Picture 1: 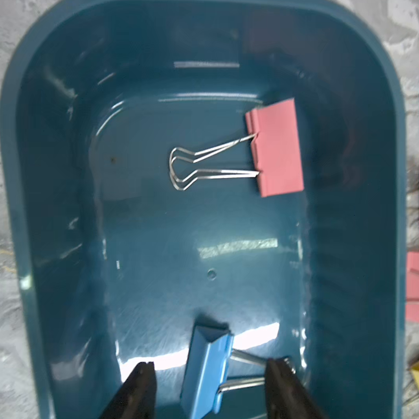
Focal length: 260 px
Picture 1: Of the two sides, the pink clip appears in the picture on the right.
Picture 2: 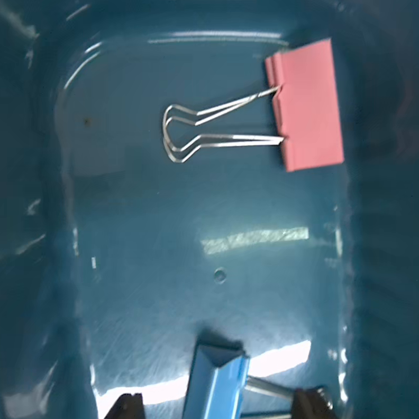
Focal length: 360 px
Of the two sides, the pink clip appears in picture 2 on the right.
